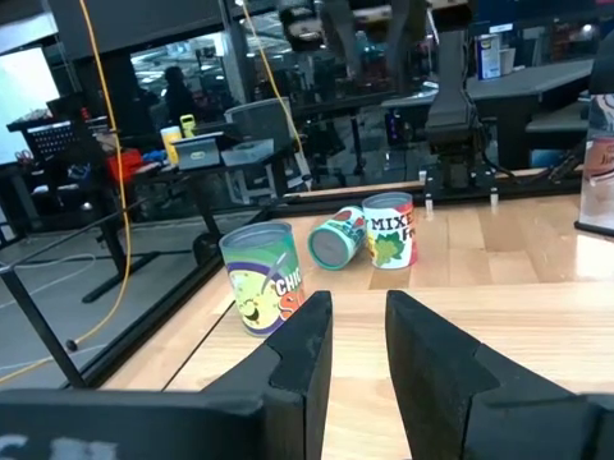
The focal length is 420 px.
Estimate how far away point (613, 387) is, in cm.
24.2
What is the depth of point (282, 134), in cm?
253.8
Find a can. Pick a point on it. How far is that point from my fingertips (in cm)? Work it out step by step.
Where the fingertips would meet: pixel (357, 307), depth: about 11.0 cm
Can: pixel (259, 253), depth: about 33.0 cm
Forward = object depth - fingertip depth = 33.0 - 11.0 = 22.0 cm
Right of the fingertips: about -5.8 cm
Down from the fingertips: about -0.4 cm
Straight-line distance = sqrt(forward^2 + right^2 + down^2) = sqrt(22.0^2 + (-5.8)^2 + (-0.4)^2) = 22.8 cm
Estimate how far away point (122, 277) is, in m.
3.04
